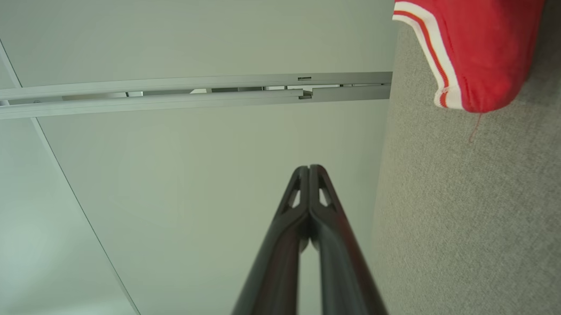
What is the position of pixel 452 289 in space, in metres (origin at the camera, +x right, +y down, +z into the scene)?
(0.145, 0.112, 0.211)

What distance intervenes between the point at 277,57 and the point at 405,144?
28.3 cm

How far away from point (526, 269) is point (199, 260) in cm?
70.7

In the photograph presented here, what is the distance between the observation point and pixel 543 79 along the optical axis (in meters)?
0.122

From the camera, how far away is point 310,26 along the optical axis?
440 millimetres

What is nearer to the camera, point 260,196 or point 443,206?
point 443,206

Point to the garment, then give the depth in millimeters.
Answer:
(472, 25), 111 millimeters

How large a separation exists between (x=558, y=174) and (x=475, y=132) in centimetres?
6.2

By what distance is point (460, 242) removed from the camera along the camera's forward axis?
0.198 meters

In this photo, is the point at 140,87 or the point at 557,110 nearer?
the point at 557,110

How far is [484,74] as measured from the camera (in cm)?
11.9

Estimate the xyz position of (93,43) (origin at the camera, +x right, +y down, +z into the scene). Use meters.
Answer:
(-0.333, -0.203, 0.478)

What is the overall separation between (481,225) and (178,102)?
0.496 metres

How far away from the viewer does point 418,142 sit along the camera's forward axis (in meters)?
0.256

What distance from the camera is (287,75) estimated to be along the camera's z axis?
482mm

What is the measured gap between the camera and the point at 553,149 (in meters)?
0.120

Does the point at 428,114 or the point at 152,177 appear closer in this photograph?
the point at 428,114

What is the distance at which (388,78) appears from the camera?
0.478 meters
